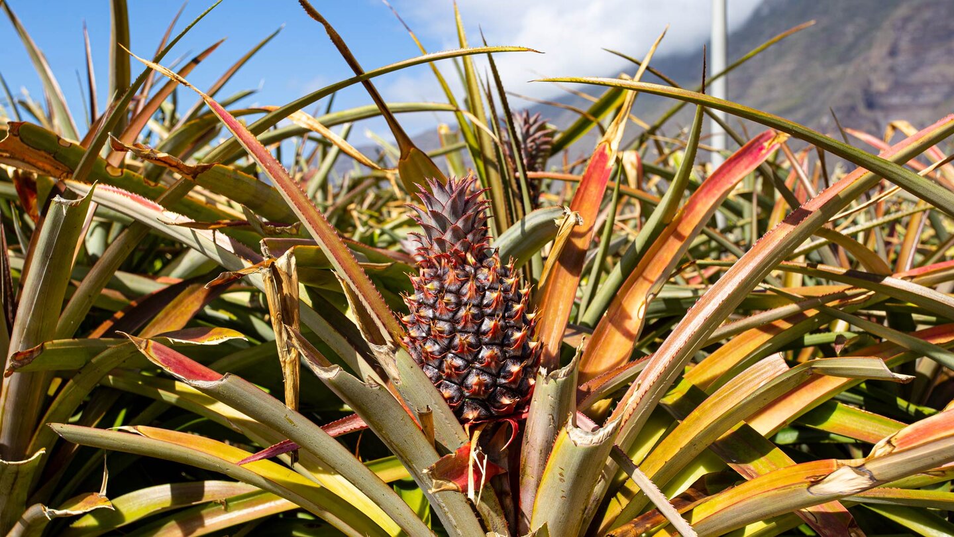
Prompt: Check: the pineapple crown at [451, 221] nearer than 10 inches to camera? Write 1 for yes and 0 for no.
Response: 0

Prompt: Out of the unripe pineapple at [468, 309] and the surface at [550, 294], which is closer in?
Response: unripe pineapple at [468, 309]

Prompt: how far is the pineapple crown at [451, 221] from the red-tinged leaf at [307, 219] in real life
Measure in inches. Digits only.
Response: 4.7

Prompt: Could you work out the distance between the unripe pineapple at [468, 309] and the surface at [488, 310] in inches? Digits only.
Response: 0.6

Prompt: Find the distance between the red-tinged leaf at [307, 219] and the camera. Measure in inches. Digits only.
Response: 22.8

